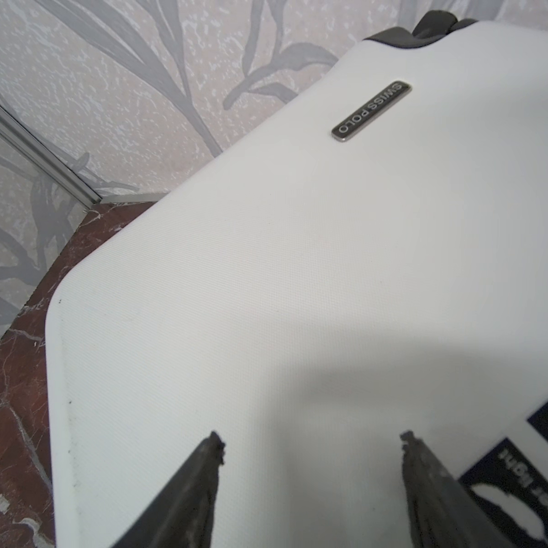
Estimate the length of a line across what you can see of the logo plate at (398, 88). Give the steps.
Real span ≈ 5.8 cm
Edge pixels: (335, 137), (405, 82)
Span in pixels = √((405 - 335)² + (137 - 82)²) = 89 px
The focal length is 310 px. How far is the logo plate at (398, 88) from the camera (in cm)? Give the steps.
Depth = focal length × real span / span in pixels = 310 × 5.8 / 89 = 20.2 cm
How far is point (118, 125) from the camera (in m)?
0.527
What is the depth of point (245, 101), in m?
0.431
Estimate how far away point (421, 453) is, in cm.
8.3
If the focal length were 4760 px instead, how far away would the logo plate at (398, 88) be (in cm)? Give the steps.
Depth = focal length × real span / span in pixels = 4760 × 5.8 / 89 = 310.2 cm
